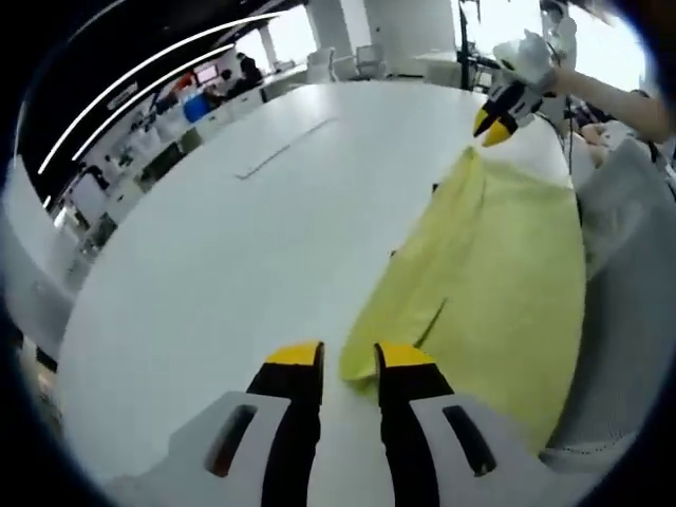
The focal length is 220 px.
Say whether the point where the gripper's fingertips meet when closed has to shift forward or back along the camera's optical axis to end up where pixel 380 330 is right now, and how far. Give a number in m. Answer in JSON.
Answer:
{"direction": "forward", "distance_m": 0.046}

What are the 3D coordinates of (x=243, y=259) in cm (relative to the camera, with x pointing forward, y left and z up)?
(26.7, 13.3, -1.5)

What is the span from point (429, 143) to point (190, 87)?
5991 mm

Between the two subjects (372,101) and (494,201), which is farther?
(372,101)

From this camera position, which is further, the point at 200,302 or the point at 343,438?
the point at 200,302

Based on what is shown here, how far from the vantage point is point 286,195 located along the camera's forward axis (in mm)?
329

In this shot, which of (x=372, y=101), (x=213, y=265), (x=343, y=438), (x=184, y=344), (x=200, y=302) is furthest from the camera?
(x=372, y=101)

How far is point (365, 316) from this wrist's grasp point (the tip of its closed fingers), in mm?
60

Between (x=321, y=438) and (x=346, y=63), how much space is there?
3913 mm

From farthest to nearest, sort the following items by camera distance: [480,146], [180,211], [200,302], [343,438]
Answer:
[180,211] > [480,146] > [200,302] > [343,438]

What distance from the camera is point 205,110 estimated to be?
162.1 centimetres

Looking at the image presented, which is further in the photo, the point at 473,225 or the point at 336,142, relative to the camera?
the point at 336,142

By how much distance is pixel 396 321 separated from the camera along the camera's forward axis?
0.568 feet

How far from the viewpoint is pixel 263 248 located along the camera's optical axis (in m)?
0.27

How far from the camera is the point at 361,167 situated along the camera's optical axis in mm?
335

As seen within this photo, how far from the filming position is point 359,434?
129 mm

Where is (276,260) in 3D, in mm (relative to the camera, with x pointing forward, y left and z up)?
(254, 83, -15)

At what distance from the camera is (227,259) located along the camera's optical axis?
27.3 centimetres

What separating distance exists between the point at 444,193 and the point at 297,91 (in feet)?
3.49

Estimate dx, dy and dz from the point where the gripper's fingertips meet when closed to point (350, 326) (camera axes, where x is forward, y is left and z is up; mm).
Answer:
(65, -6, -20)

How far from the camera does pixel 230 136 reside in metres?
0.66

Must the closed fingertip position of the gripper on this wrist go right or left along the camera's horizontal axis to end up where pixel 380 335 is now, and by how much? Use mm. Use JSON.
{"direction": "right", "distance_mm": 30}

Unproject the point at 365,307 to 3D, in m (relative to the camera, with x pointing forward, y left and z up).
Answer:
(0.190, -0.017, -0.053)

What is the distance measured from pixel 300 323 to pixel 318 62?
269.8 cm

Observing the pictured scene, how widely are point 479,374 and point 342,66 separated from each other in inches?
149.04

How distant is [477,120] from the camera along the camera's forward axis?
256mm

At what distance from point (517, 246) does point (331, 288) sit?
0.672ft
